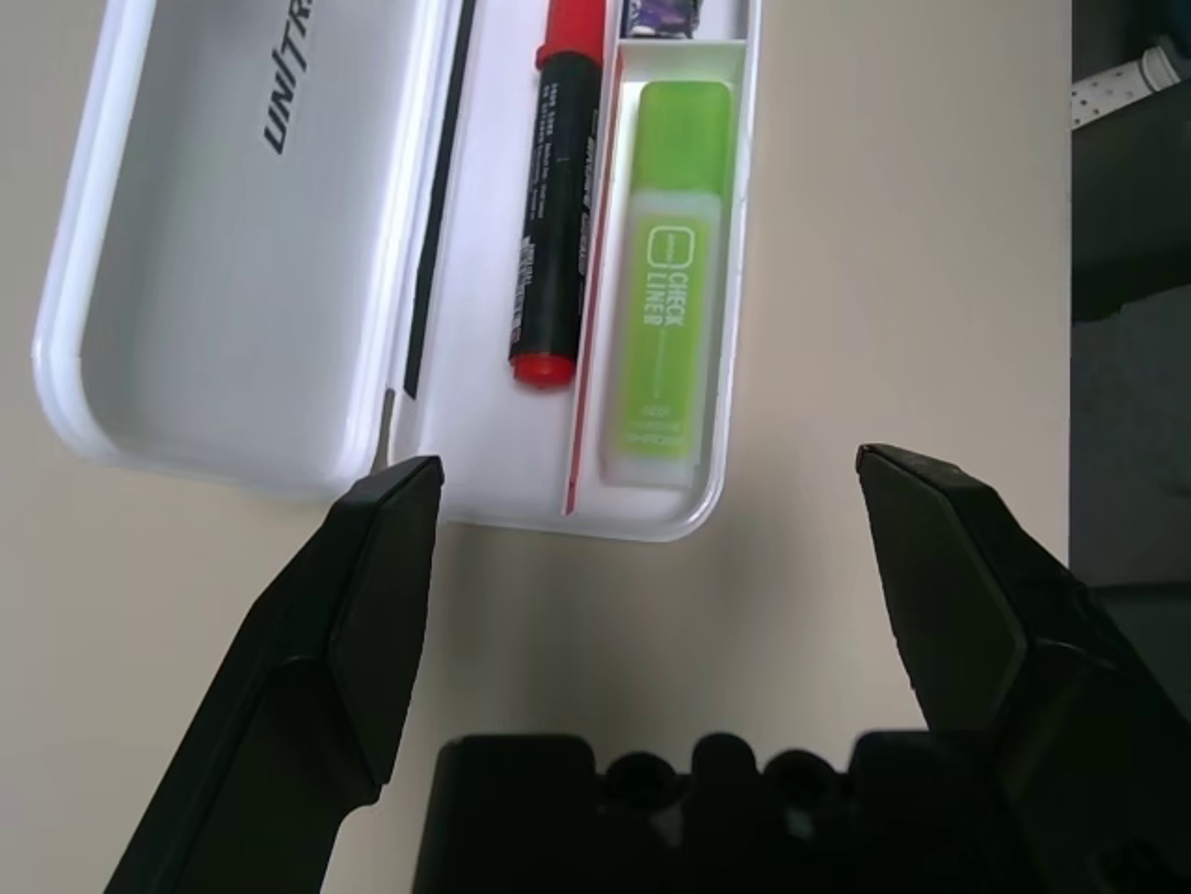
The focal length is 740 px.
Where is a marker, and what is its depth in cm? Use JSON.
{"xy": [551, 278], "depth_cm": 19.1}
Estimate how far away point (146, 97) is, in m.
0.118
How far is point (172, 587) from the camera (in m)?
0.197
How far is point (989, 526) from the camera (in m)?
0.089
